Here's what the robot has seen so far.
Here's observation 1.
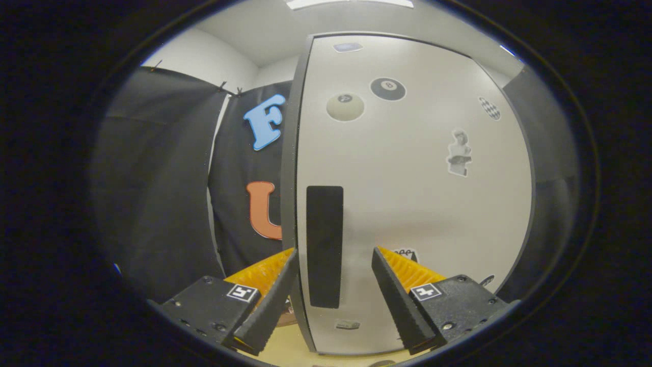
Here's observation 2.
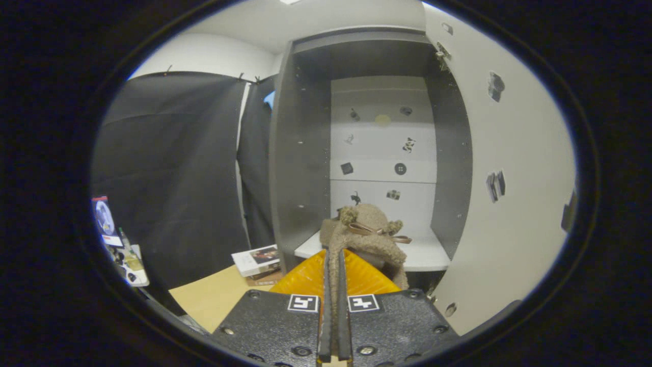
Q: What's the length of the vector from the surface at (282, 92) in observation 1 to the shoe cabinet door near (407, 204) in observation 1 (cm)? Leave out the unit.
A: 109.7
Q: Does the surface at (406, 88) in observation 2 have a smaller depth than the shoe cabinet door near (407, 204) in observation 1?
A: no
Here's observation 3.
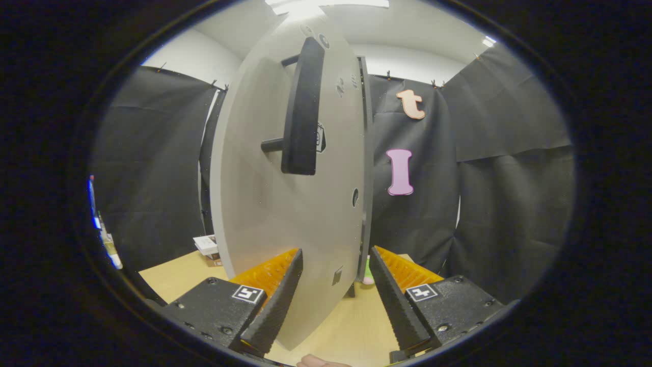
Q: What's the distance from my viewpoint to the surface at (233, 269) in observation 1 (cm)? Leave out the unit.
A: 79.2
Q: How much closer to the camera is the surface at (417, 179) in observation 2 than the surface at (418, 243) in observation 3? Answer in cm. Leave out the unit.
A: 36.2
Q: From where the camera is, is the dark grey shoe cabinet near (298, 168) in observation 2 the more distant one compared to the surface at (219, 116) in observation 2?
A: no
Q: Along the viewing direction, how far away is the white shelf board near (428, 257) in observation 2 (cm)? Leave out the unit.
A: 26.9
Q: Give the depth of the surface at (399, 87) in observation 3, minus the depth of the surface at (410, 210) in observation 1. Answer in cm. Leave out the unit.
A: 63.9
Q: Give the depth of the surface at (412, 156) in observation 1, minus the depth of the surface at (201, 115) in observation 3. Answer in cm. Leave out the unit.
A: -64.3
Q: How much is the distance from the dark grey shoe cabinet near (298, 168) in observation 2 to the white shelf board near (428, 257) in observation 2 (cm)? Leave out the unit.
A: 37.0
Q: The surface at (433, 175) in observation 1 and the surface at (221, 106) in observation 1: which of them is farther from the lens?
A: surface at (221, 106) in observation 1
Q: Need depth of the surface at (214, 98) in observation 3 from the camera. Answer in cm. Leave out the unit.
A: 88.3
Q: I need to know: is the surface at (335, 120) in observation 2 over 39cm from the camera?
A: yes
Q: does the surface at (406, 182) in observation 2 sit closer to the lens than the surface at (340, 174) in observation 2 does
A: yes
